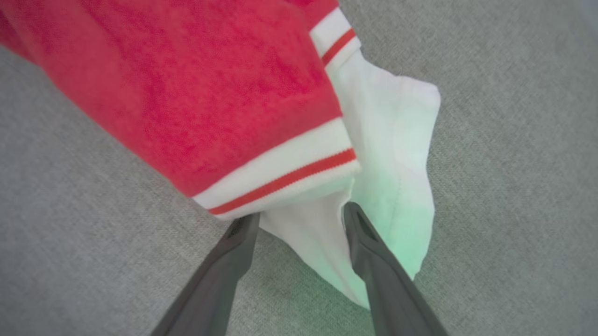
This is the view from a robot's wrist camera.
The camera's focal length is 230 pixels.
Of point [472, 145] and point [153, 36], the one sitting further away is point [472, 145].
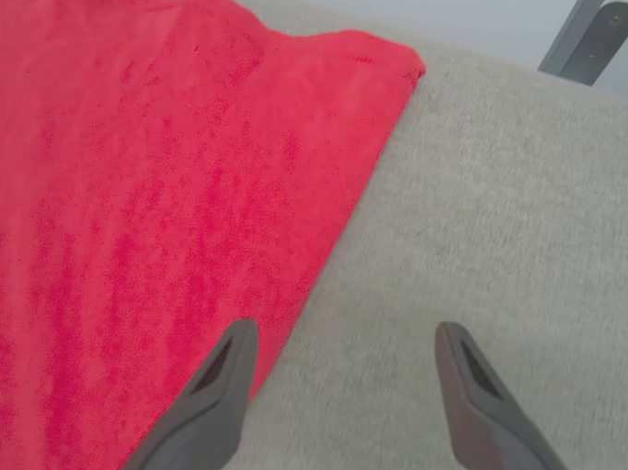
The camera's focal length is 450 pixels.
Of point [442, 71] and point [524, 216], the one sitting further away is point [442, 71].
